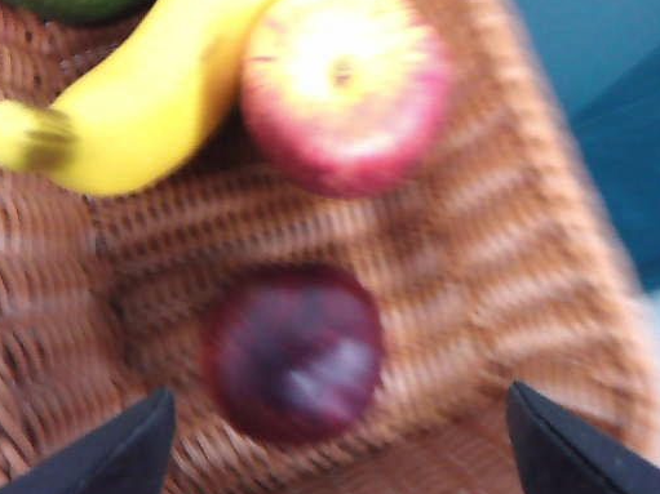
Determine whether the red apple at [345, 80] is positioned farther from the camera than the basket at [501, 275].
[A] No
[B] Yes
[A]
How distant is the red apple at [345, 80] from the basket at [501, 275]?
[A] 355 mm
[B] 227 mm
[C] 93 mm
[D] 146 mm
[C]
How far away from the viewer does the plum at [296, 355] sit?
[A] 168 mm
[B] 85 mm
[C] 43 mm
[D] 22 mm
[A]
Checking: how far is the banana at [154, 94] from the surface at [244, 263]?
[A] 38 mm
[B] 74 mm
[C] 144 mm
[B]
Less than 80 mm between the lens and the banana at [154, 94]?
[A] No
[B] Yes
[A]
